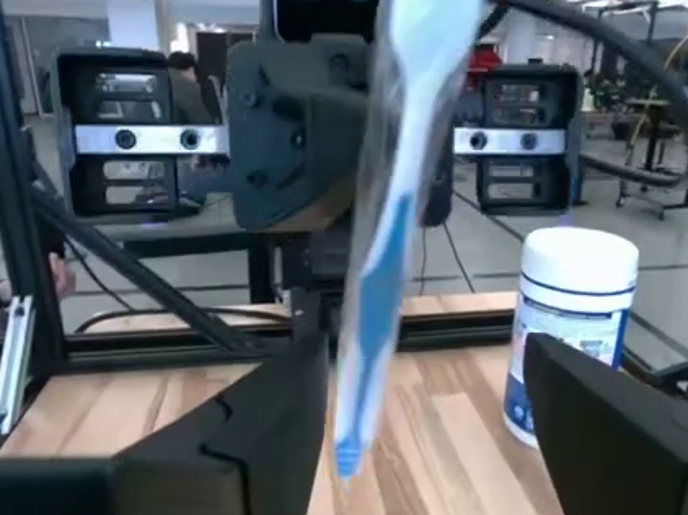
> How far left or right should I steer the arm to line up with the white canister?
17.1 cm to the right
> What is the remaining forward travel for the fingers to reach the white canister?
35.5 cm
